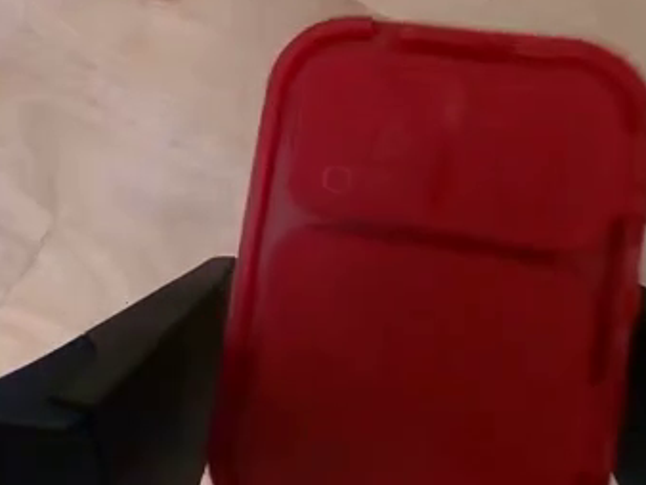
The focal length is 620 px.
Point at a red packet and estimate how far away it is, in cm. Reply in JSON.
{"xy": [438, 270], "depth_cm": 7.7}
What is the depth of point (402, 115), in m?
0.08
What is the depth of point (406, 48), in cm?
7.9
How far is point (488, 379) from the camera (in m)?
0.08
